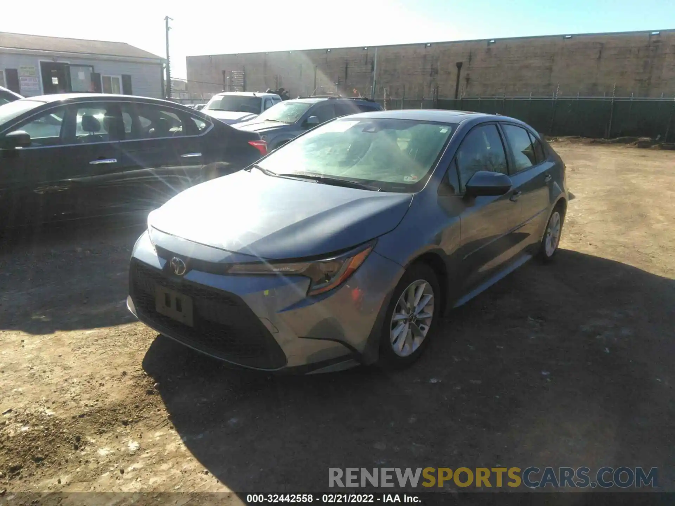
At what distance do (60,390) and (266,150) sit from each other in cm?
547

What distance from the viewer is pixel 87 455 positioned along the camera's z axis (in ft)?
7.91

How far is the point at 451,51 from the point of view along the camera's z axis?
149 feet

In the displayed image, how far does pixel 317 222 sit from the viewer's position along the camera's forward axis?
289 centimetres

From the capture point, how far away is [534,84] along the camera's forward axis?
139ft

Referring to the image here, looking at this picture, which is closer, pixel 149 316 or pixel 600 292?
pixel 149 316

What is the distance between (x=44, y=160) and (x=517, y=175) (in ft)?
15.3

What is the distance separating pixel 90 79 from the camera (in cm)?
2484

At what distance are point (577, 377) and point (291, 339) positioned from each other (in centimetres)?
193

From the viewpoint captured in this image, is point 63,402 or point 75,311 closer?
point 63,402

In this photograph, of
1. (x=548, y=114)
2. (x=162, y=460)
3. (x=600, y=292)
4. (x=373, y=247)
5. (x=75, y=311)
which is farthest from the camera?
(x=548, y=114)

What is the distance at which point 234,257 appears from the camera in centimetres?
264

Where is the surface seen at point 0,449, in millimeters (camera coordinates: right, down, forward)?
(-1607, 939, 2420)

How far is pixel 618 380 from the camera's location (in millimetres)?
3250

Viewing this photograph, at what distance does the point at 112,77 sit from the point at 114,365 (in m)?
26.4

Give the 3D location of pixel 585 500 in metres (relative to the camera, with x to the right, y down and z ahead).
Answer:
(1.12, 1.11, 2.29)

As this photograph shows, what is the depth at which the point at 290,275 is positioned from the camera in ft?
8.57

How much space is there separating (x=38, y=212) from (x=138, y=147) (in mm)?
1255

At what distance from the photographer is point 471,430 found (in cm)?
269

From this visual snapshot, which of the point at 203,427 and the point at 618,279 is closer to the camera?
the point at 203,427

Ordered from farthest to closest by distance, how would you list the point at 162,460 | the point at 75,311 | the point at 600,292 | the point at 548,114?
the point at 548,114, the point at 600,292, the point at 75,311, the point at 162,460

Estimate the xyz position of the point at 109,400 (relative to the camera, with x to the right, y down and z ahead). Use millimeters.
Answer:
(-1265, 818, 2824)

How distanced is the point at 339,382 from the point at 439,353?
0.83 m
